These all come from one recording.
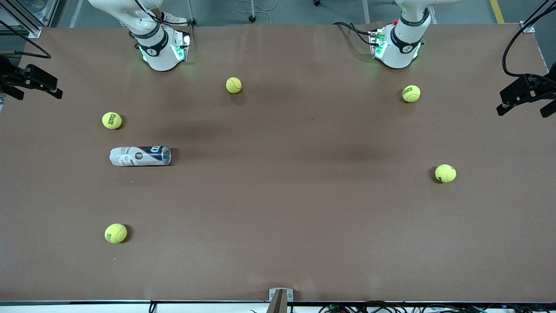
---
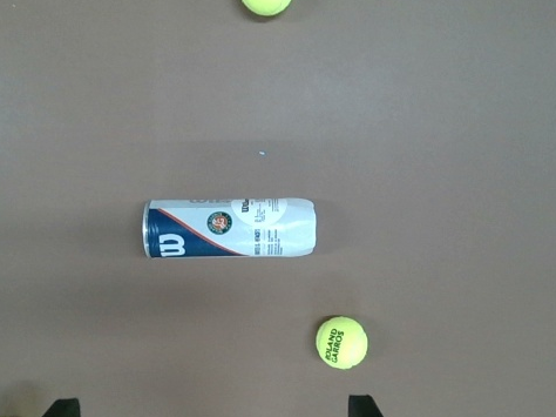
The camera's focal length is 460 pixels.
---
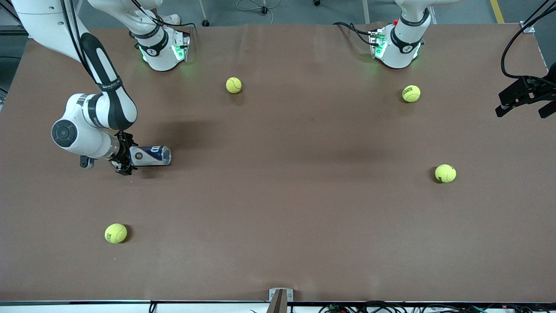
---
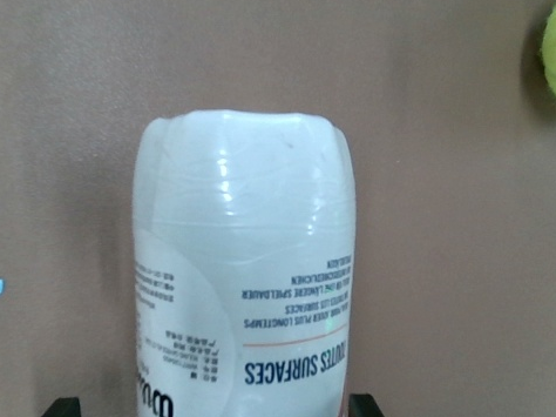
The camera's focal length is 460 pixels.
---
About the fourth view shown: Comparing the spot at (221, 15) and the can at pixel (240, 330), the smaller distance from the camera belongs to the can at pixel (240, 330).
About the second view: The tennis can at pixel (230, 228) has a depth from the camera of 55cm.
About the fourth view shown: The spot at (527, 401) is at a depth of 23cm.
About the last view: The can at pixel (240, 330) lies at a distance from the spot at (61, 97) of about 12cm.
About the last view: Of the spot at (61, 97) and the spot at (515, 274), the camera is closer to the spot at (61, 97).
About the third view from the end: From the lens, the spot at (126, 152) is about 60cm away.
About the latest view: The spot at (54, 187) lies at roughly 18cm from the camera.
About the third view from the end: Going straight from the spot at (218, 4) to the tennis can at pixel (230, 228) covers 28cm.
